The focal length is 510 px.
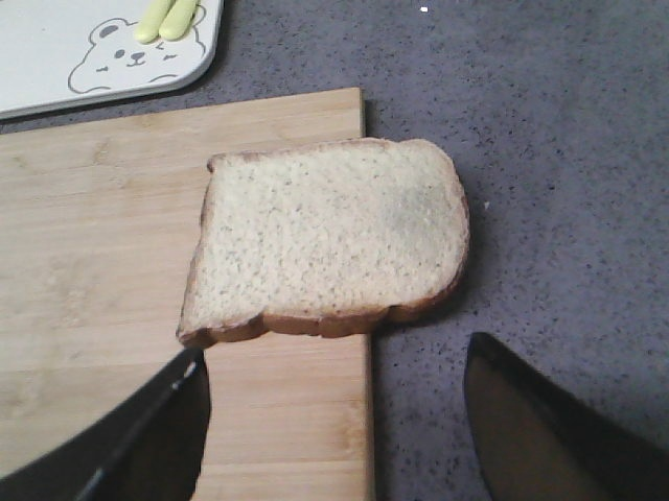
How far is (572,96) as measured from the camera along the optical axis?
313 mm

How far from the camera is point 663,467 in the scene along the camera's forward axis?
0.215 feet

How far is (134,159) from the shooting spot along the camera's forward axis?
0.332m

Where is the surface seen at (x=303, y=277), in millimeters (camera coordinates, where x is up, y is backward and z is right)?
(-18, -245, -13)

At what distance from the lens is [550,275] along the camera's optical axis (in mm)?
255

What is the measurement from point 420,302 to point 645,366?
3.96 inches

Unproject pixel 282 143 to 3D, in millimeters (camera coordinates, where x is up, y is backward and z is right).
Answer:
(58, -316, -30)

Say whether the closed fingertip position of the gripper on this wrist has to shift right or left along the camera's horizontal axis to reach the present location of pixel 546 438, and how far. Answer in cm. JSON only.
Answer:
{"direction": "right", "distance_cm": 2.9}

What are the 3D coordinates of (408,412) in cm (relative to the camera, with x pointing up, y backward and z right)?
(-7.9, -23.3, 3.5)

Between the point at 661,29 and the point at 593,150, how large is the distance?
0.113 metres

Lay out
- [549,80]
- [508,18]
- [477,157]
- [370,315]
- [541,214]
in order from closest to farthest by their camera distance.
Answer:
[370,315] → [541,214] → [477,157] → [549,80] → [508,18]

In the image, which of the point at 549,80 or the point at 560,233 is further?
the point at 549,80

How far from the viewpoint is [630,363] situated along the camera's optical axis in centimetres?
22.6

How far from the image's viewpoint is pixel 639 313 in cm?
23.7

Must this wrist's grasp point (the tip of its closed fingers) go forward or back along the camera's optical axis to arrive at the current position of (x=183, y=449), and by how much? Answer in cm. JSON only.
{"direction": "back", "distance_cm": 1.9}

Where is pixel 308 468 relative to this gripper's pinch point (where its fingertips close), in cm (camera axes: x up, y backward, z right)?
(-6.3, -9.7, -1.2)

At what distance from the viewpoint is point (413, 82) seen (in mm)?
345

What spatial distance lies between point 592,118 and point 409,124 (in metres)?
0.105

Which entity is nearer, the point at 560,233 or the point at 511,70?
the point at 560,233

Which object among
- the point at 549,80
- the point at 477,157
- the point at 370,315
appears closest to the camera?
the point at 370,315

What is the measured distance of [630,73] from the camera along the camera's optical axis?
31.4cm

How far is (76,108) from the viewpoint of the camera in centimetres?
40.1

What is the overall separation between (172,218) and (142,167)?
0.165ft

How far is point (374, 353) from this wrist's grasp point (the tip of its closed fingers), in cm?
13.9

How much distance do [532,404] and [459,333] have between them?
168 millimetres

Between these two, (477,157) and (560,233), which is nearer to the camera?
(560,233)
